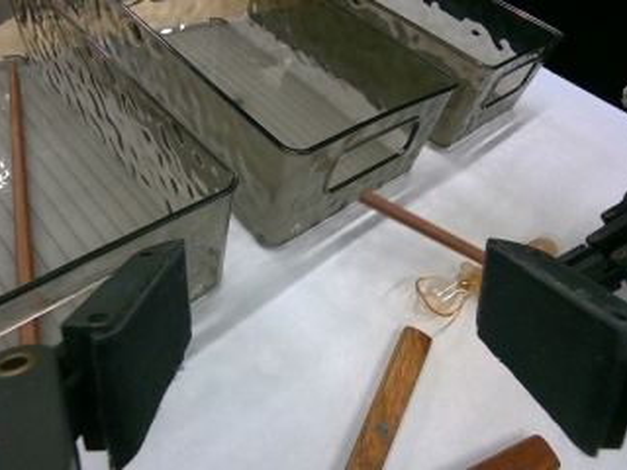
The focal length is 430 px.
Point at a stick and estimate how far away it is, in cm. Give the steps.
Position in the image: (375, 439)
Opposite edges: (374, 395), (403, 407)
Apparent span = √((403 − 374)² + (407 − 395)²) = 31 px
Physical span ≈ 1.4 cm
Distance from the camera = focal length × physical span ÷ apparent span = 430 × 1.4 ÷ 31 = 19.4 cm
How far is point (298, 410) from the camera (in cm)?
19.8
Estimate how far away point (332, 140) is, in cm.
21.1
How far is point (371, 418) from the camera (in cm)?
19.3
